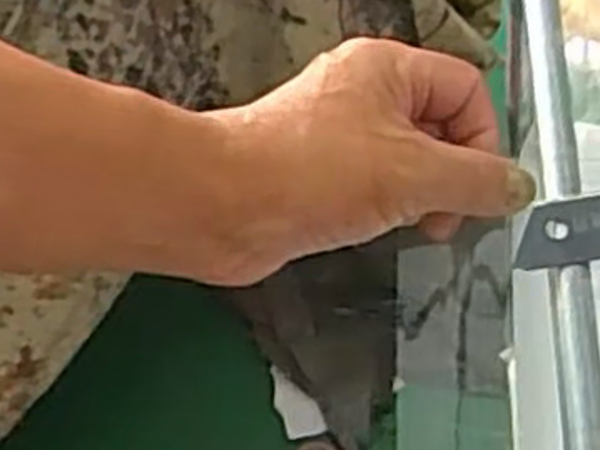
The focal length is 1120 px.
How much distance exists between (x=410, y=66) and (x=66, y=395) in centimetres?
87.0

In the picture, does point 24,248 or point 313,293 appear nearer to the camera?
point 24,248

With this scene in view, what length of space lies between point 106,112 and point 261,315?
0.91 m

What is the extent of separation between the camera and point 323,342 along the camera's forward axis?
1229mm

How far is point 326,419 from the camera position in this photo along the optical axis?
1.20 metres

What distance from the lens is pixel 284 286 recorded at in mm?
1242

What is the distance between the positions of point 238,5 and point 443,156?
604mm

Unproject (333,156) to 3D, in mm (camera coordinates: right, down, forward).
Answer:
(11, -23, 378)

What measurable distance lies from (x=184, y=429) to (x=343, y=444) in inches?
6.59

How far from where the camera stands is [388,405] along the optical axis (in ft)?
3.94

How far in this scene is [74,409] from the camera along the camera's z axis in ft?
3.94

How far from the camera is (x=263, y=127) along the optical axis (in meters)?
0.38

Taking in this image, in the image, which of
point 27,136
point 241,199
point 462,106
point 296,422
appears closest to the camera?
point 27,136

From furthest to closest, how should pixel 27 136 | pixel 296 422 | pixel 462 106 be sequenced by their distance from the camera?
pixel 296 422 > pixel 462 106 > pixel 27 136

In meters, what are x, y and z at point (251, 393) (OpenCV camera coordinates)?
(-0.051, 0.181, 1.219)

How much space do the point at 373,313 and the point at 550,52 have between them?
3.002 ft

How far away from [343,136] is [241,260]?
0.06 meters

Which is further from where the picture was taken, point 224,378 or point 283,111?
point 224,378

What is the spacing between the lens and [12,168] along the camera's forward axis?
1.044 ft

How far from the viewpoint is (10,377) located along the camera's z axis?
1.03 metres

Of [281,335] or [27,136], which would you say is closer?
[27,136]

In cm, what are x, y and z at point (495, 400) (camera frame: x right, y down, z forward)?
(21.5, 19.2, 122.2)

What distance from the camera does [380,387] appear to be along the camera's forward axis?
1.21m
